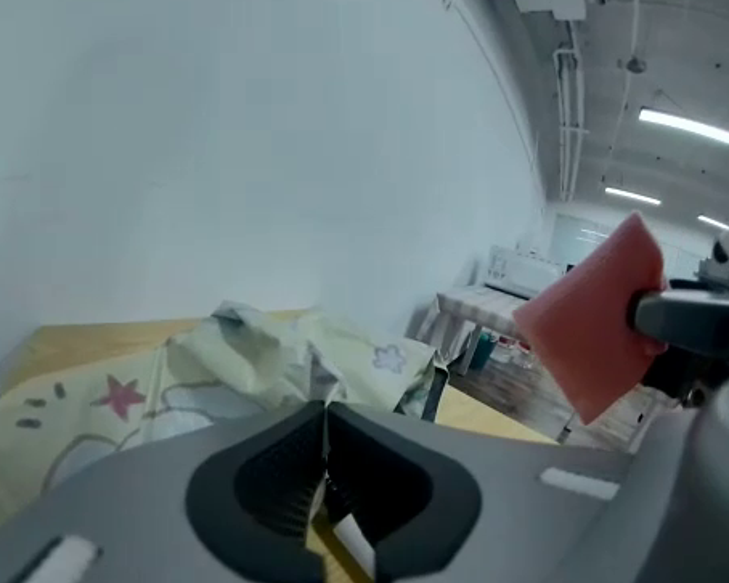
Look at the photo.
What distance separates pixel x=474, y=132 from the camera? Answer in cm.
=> 105.2cm
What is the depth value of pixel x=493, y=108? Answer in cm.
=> 119.6cm
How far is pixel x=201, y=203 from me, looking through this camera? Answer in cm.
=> 34.8cm
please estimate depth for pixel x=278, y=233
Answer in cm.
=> 48.5cm
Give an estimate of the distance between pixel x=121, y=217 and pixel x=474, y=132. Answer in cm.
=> 140.6cm
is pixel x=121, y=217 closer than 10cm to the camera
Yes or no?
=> no
